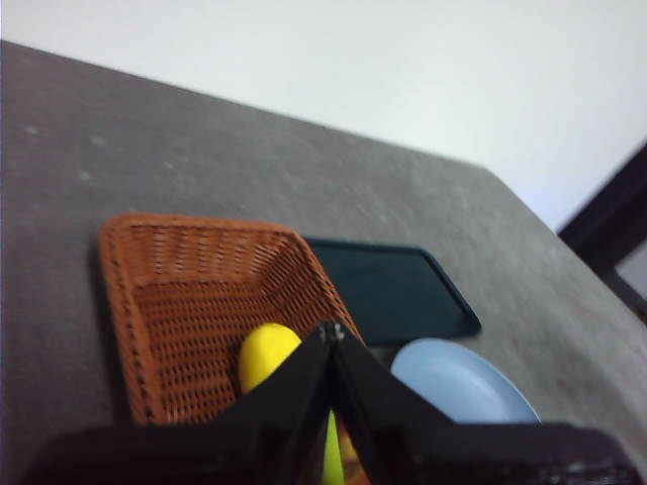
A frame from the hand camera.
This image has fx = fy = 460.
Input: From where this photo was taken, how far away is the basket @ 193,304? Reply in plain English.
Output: Maybe 16.1 in.
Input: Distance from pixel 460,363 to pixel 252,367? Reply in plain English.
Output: Straight line: 11.4 in.
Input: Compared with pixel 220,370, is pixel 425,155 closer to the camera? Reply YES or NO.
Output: NO
